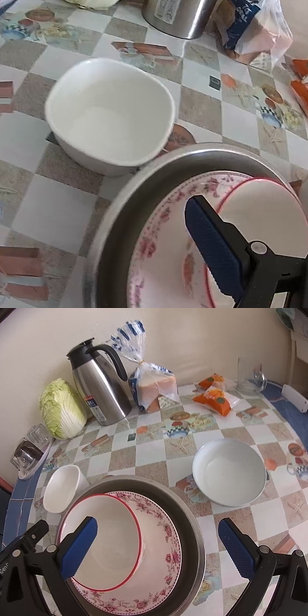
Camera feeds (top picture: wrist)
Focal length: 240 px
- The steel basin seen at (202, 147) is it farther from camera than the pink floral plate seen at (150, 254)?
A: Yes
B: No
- A
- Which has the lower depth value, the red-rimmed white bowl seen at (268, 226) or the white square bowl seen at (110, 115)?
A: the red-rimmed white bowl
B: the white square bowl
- A
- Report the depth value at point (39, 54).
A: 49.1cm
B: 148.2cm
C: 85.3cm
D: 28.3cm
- D
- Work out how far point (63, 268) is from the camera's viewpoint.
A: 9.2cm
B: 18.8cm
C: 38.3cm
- B
